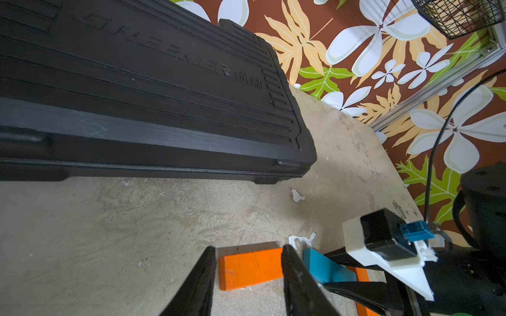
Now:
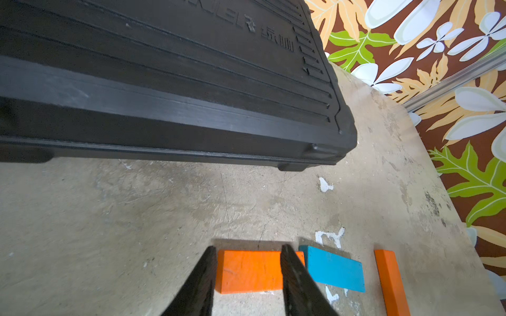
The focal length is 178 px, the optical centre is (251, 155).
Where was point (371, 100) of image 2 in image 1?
[339, 122]
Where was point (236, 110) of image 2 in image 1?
[213, 136]
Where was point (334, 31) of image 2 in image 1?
[302, 67]
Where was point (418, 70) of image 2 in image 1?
[377, 96]
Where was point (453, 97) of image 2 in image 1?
[409, 117]
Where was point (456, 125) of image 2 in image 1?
[414, 141]
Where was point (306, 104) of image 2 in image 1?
[271, 129]
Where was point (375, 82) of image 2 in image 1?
[343, 107]
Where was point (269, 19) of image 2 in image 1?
[242, 65]
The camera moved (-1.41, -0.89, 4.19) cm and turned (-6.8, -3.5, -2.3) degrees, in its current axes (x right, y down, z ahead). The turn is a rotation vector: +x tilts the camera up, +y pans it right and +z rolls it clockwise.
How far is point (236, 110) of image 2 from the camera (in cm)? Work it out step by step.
Same point in image 1: (213, 136)
Lens distortion: small
Corrected for the turn = (213, 136) rotated by (6.8, 3.5, 2.3) degrees = (225, 113)
Disparity in x = 225 - 236 = -11 px
Pixels from centre = 225 - 251 = -26 px
Depth = (focal length * move right - pixels from centre * move ahead) / disparity = (178 * (-1.41) - (-26) * 4.19) / (-11) = (-250.98 - (-108.94)) / (-11) = -142.04 / (-11) = 12.9 cm
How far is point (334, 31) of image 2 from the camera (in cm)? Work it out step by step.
Same point in image 1: (302, 67)
Lens distortion: small, but non-square pixels can throw off triangulation
Estimated depth ~ 44.3 cm
